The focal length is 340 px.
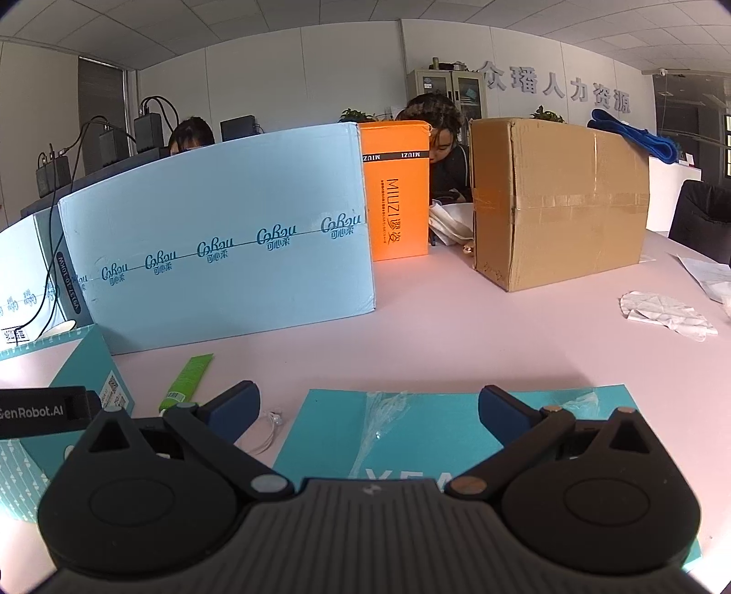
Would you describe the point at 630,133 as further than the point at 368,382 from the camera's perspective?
Yes

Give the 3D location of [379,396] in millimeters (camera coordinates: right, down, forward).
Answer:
(9, 81, 290)

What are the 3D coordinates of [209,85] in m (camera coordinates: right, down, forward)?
(-1.843, -2.530, 3.039)

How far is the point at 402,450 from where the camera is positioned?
0.767 ft

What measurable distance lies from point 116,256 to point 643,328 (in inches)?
30.34

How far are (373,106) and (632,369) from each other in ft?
12.63

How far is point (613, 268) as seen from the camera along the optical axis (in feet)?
1.86

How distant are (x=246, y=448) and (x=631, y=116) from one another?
616.0cm

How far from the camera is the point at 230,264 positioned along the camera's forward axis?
1.405ft

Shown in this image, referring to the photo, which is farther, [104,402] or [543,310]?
[543,310]

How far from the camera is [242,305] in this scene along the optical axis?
0.46 m

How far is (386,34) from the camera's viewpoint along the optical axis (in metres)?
3.04

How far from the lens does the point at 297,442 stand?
9.86 inches

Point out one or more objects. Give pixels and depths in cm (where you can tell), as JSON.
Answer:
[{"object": "black strap", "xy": [44, 410]}, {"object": "orange box", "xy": [396, 201], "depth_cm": 63.7}]

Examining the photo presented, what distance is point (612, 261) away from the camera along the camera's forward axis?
1.827 feet

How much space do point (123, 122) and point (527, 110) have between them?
4.93 meters

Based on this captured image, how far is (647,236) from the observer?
0.77 meters

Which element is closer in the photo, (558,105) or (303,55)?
(303,55)
